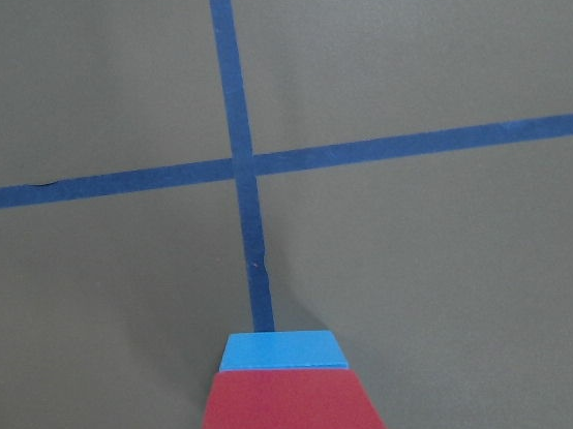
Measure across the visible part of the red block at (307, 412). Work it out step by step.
Real size ≈ 5.1 cm
Edge pixels: (205, 412), (375, 412)
Apparent size = 375 − 205 = 170 px
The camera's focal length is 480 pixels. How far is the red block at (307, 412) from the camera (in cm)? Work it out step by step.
Depth = focal length × real size ÷ apparent size = 480 × 5.1 ÷ 170 = 14.4 cm
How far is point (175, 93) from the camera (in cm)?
22.8
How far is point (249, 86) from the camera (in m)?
0.23
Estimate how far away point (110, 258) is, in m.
0.23
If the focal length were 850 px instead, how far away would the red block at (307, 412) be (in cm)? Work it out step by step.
Depth = focal length × real size ÷ apparent size = 850 × 5.1 ÷ 170 = 25.5 cm
